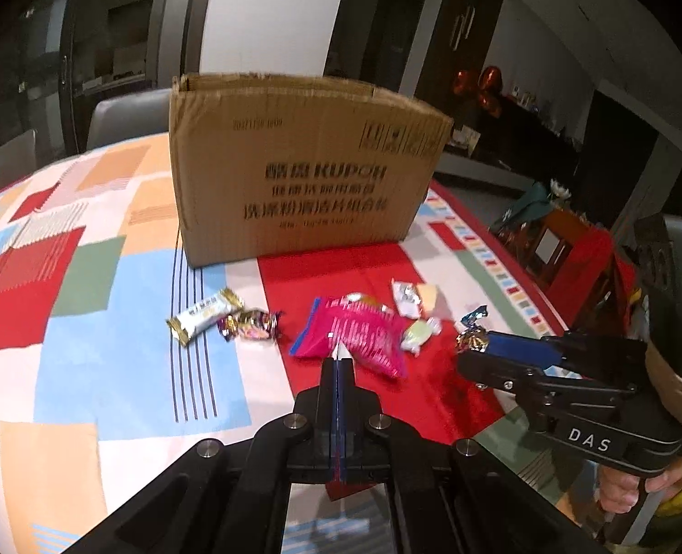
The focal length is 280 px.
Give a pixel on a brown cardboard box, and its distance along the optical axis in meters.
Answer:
[303, 167], 0.197 meters

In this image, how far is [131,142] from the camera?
43.4cm

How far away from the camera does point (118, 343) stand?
157 mm

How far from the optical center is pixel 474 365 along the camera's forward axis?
0.458 feet

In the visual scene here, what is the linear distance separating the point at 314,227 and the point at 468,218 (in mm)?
283

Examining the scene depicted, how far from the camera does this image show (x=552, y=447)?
160 mm

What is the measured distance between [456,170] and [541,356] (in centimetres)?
260.0

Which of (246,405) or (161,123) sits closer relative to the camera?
(246,405)

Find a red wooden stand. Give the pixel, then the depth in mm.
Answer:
(573,254), 464 mm

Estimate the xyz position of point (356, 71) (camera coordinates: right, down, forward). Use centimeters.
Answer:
(19.7, -257.0, 282.3)

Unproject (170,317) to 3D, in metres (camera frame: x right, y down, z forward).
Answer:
(-0.131, 0.029, 0.186)

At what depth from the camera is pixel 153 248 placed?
0.764 feet

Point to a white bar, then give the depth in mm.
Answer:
(203,316), 183 mm

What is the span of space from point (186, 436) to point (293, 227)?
0.18m

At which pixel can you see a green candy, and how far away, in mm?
[420, 334], 214 mm

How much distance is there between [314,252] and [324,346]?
0.386 feet

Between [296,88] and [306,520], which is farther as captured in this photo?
[296,88]

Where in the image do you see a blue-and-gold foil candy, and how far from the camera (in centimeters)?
(473,336), 16.2 centimeters

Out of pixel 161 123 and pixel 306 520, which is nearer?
pixel 306 520

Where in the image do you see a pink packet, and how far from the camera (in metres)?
[358,336], 0.178 metres

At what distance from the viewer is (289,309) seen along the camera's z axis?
217 mm

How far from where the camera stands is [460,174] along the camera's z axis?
2.37 meters

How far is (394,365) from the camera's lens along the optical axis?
17.7cm
